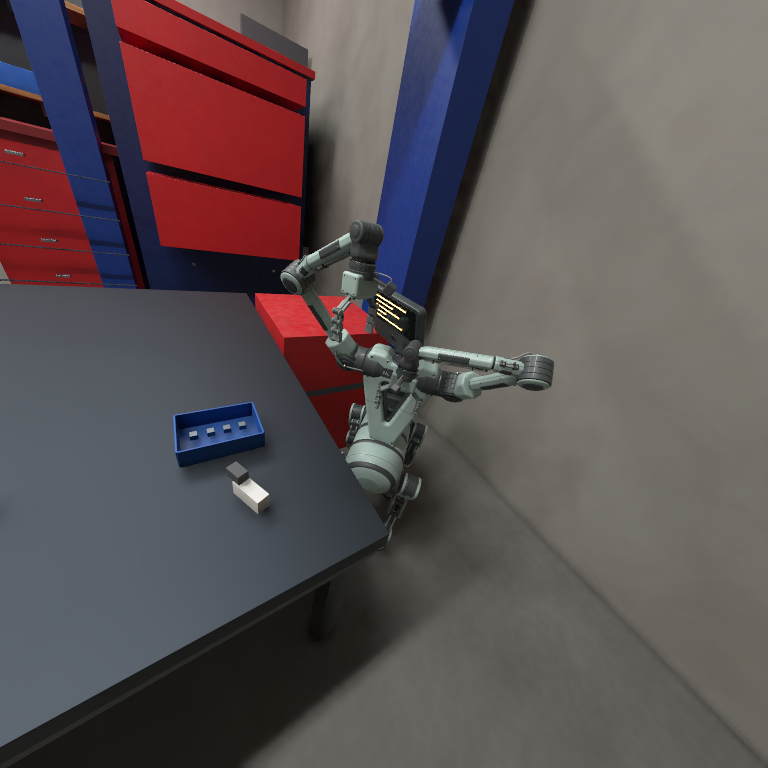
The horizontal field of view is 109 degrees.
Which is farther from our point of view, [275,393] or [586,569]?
[586,569]

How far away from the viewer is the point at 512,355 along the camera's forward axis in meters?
1.791

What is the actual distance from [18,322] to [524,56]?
2801mm

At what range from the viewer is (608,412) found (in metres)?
1.406

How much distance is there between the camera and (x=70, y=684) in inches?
16.76

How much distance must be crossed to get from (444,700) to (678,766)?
955 mm

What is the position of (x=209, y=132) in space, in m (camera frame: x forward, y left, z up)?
(2.422, 1.556, 2.243)

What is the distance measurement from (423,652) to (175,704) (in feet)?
3.068

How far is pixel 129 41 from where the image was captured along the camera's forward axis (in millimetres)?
2138

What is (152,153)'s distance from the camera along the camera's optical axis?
2316 mm

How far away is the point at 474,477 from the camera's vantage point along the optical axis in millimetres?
2116

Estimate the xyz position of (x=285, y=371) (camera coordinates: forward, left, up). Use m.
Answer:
(1.265, 0.459, 0.058)

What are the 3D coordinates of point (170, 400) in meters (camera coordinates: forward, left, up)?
(0.963, 0.757, -0.059)

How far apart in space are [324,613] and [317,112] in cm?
504.1

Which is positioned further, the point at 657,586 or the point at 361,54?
the point at 361,54

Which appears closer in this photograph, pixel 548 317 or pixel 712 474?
pixel 712 474

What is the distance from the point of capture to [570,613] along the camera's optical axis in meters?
1.453

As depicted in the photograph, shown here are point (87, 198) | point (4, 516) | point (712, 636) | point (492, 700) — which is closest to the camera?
point (4, 516)

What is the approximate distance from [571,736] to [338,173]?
15.414ft

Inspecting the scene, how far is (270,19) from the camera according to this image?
12.749ft

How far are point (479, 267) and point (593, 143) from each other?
2.508ft

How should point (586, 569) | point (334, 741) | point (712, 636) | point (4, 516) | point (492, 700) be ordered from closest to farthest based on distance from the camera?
point (4, 516) → point (334, 741) → point (492, 700) → point (712, 636) → point (586, 569)

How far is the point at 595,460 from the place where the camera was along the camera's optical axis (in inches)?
58.46
